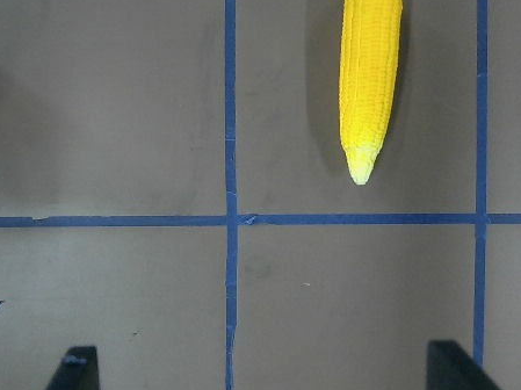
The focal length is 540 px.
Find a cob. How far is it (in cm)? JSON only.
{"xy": [373, 4], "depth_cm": 45.9}
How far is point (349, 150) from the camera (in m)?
0.479
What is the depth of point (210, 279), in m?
0.517
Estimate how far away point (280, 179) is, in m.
0.513
